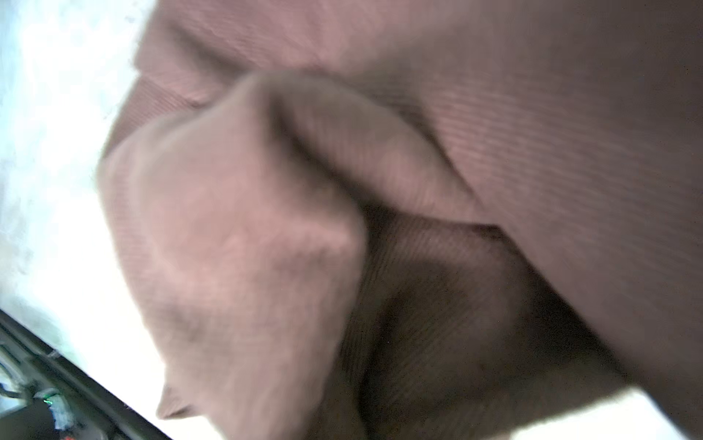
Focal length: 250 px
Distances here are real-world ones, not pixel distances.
spatial distance the spot at (363, 398) to the spot at (142, 363) = 289 mm
spatial distance the spot at (78, 309) to the spot at (108, 428) = 127 mm
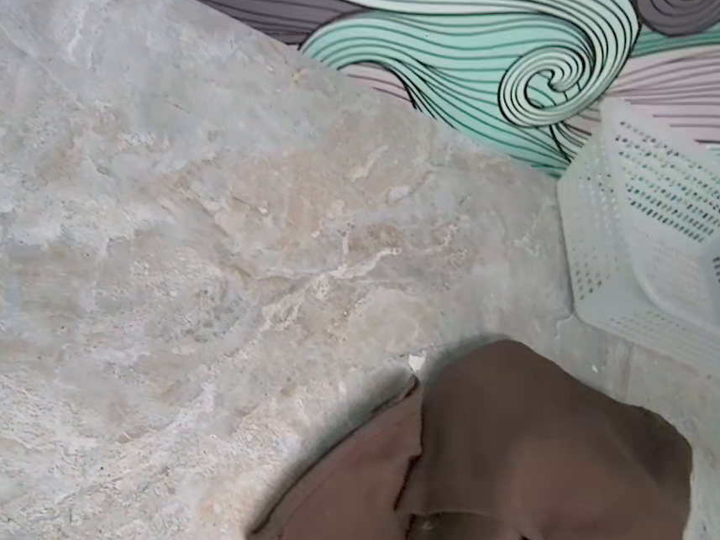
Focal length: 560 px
spatial distance the spot at (276, 135) to the spot at (581, 313) = 390 mm
spatial distance the spot at (166, 3) to the spot at (218, 496) = 444 mm
